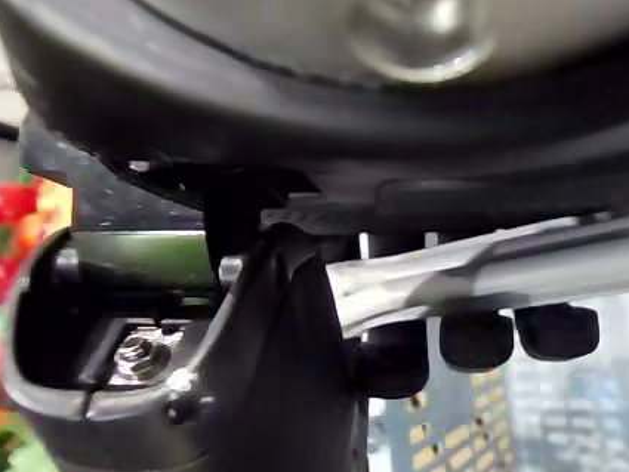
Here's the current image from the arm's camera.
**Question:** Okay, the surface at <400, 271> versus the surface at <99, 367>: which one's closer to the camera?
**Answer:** That would be the surface at <99, 367>.

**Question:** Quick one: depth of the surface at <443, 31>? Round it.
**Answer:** About 4 cm from the camera.

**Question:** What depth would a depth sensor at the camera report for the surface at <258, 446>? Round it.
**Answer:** The surface at <258, 446> sits about 6 cm away.

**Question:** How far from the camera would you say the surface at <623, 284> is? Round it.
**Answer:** That's 8 cm.

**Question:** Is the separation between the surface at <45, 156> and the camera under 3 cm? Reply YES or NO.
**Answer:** NO

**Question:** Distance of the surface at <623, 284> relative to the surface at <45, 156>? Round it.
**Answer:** That's roughly 10 cm.

